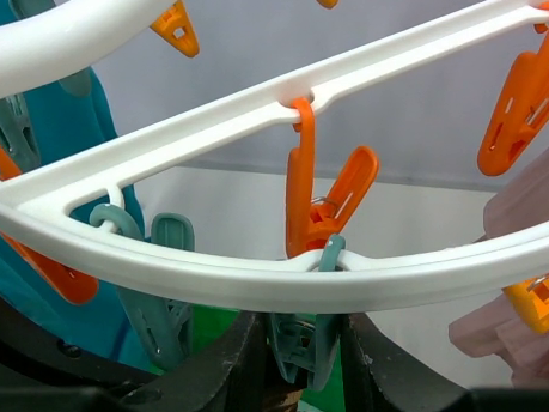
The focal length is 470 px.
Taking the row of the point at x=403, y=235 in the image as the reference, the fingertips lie below it.
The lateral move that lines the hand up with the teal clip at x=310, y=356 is 3mm to the right.
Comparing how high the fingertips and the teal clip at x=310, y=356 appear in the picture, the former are higher.
